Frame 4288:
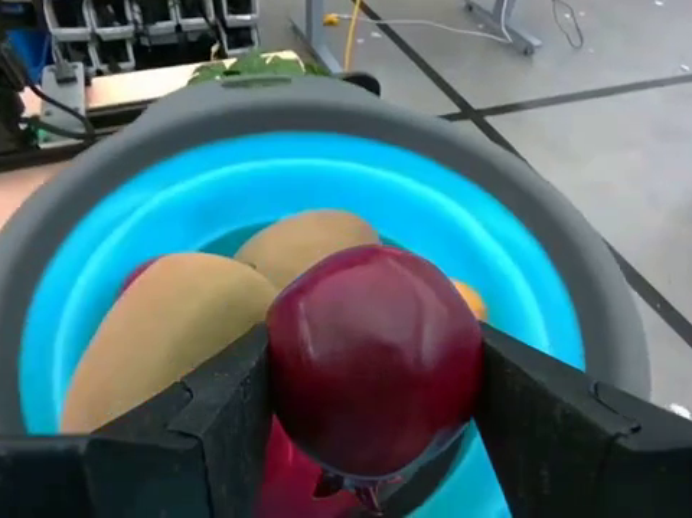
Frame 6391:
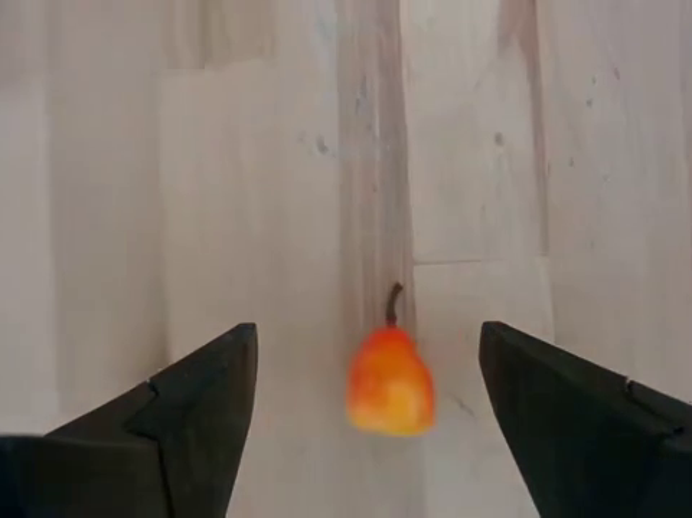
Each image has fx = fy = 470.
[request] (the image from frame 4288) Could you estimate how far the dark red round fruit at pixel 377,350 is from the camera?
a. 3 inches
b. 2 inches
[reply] a
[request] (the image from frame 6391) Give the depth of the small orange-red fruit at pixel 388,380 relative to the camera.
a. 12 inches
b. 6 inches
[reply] b
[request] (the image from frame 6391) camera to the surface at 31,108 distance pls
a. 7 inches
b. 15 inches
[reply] a
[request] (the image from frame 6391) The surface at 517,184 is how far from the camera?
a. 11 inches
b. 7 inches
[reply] b
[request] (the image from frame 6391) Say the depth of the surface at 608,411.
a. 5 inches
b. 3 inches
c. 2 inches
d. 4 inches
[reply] b
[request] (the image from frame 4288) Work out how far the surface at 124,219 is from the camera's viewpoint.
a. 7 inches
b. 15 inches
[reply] a
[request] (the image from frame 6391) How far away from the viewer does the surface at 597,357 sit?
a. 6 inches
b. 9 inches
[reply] a
